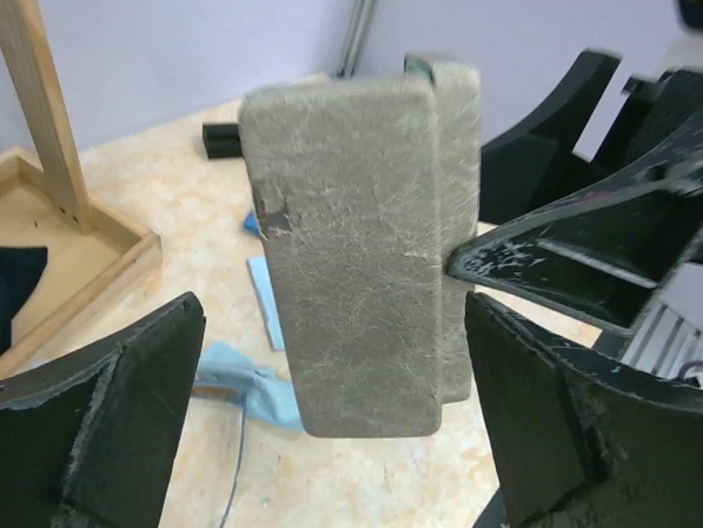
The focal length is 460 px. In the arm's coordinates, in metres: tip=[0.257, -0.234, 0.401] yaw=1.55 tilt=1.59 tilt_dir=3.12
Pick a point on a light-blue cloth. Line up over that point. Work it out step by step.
Light-blue cloth: at (267, 397)
Spot straight below the gripper: (304, 393)
Error right in the image ~ -0.003 m
Error up in the image ~ 0.119 m
Image right, in the arm's axes = (cos(yaw), sin(yaw)) = (cos(1.55), sin(1.55)) = (0.021, 1.000)
Image up, in the arm's axes = (-sin(yaw), cos(yaw)) = (-1.000, 0.021)
Move = error right * image right + error up * image up = -0.003 * (0.021, 1.000) + 0.119 * (-1.000, 0.021) = (-0.119, -0.001) m
New position = tip + move = (0.257, -0.234) + (-0.119, -0.001) = (0.138, -0.235) m
Length of the move = sqrt((-0.119)**2 + (-0.001)**2) = 0.119 m
Lined up already (within 0.02 m)? 0.119 >= 0.02, so no
